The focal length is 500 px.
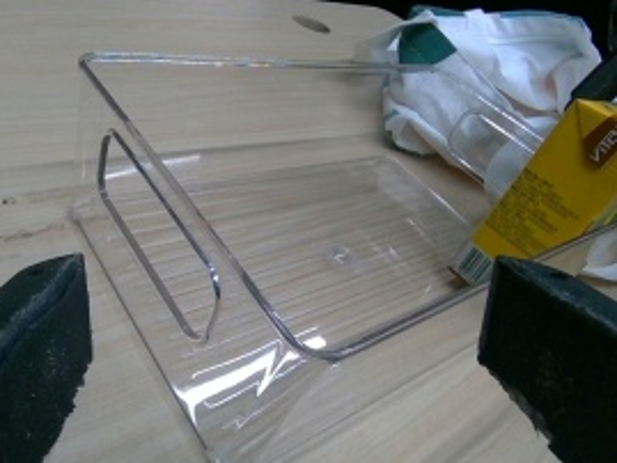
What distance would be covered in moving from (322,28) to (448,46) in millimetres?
235

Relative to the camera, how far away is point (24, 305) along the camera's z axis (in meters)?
0.070

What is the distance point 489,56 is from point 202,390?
0.378 meters

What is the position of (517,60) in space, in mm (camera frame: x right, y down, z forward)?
(177, -146, 458)

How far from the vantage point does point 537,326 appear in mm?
87

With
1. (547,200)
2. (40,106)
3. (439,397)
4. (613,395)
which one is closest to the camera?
(613,395)

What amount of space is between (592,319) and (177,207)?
0.390 feet

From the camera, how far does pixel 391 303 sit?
0.274m

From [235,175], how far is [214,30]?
0.239 m

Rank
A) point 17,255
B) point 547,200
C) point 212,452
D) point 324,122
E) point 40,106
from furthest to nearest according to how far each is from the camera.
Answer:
point 324,122
point 40,106
point 547,200
point 17,255
point 212,452

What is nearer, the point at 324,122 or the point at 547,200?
the point at 547,200

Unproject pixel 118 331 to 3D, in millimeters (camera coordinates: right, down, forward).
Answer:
(-77, 41, 192)

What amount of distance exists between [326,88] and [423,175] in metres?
0.131

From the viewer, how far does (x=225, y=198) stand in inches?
11.30

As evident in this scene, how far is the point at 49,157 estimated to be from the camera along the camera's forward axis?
254 millimetres

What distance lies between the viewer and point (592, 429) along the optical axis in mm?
77

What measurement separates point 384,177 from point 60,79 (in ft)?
0.780

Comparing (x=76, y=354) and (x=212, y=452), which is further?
(x=212, y=452)

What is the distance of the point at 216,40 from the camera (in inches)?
18.36

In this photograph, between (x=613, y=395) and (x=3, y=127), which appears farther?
(x=3, y=127)

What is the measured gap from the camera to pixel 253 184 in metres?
0.309

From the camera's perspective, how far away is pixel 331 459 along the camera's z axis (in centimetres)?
18.9

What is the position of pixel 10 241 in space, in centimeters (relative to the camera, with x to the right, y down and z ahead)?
(-13.2, 0.4, 20.3)
